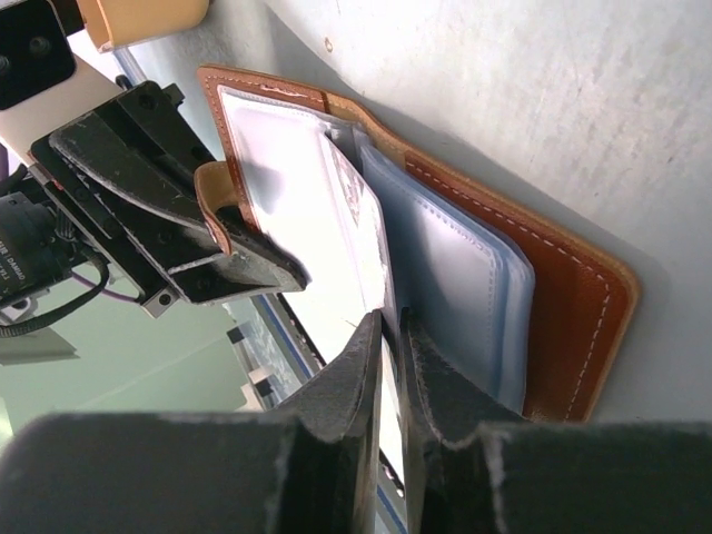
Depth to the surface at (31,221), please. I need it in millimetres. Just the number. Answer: 283
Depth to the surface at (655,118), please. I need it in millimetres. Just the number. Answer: 61
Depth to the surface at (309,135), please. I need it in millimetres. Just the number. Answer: 144
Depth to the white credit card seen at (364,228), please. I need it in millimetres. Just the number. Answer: 137
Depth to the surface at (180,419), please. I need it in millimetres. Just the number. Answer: 35
